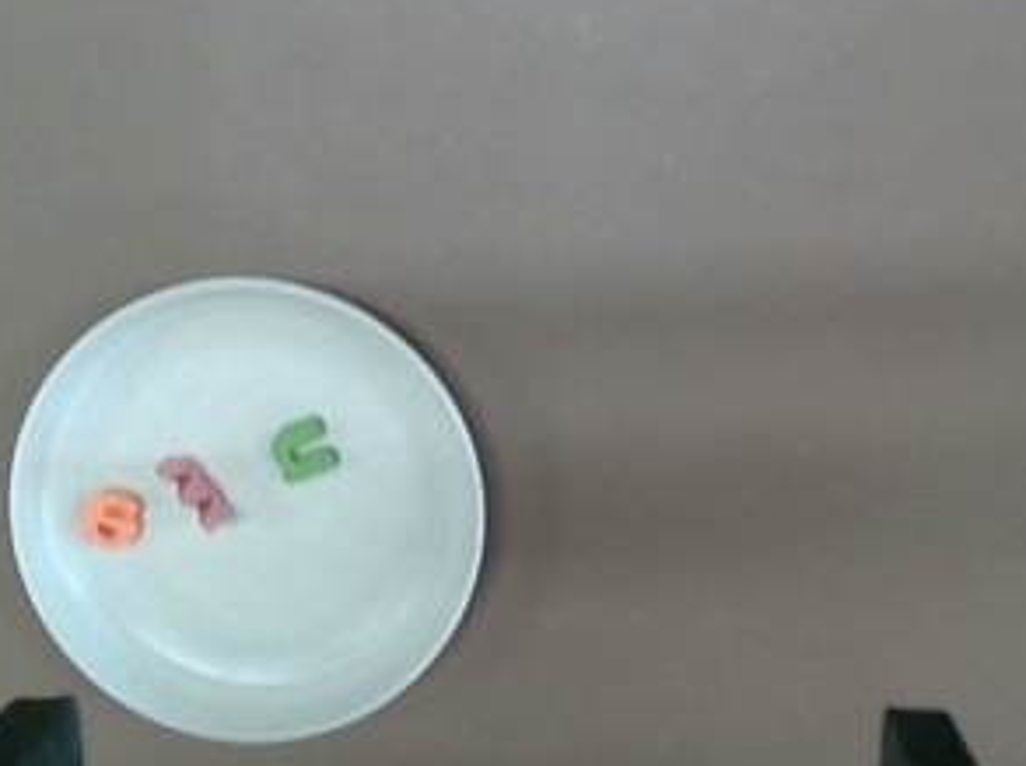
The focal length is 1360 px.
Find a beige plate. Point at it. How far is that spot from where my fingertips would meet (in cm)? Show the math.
Where the fingertips would meet: at (494, 736), depth: about 16.4 cm
Beige plate: at (281, 631), depth: about 58.5 cm
Forward = object depth - fingertip depth = 58.5 - 16.4 = 42.1 cm
Right of the fingertips: about -11.9 cm
Down from the fingertips: about 10.8 cm
Straight-line distance = sqrt(forward^2 + right^2 + down^2) = sqrt(42.1^2 + (-11.9)^2 + 10.8^2) = 45.1 cm
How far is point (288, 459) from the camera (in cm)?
57.5
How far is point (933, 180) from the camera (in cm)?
56.0
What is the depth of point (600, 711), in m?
0.590
